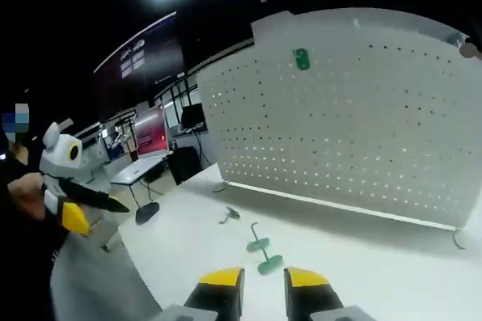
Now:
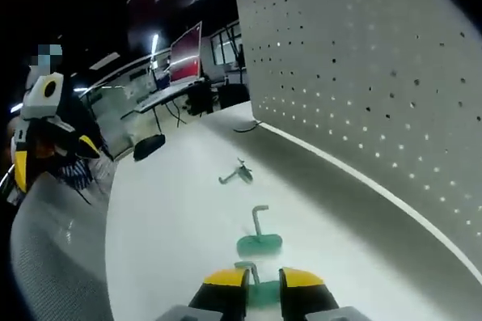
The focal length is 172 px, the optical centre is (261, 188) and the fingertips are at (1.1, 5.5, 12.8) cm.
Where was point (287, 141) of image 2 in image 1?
[255, 192]
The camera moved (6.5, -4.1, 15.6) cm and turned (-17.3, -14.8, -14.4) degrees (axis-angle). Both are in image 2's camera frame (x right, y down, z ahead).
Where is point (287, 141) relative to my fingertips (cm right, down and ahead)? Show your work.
In image 1: (255, 192)
Lens distortion: too large to triangulate
Depth by eye ≈ 30.6 cm
Right of the camera ≈ 4.8 cm
Down from the camera ≈ -8.5 cm
From the fingertips = (right, down, depth) - fingertips = (4.8, -8.5, 30.6) - (1.1, 5.5, 12.8) = (3.7, -14.0, 17.8) cm
Between the fingers? no
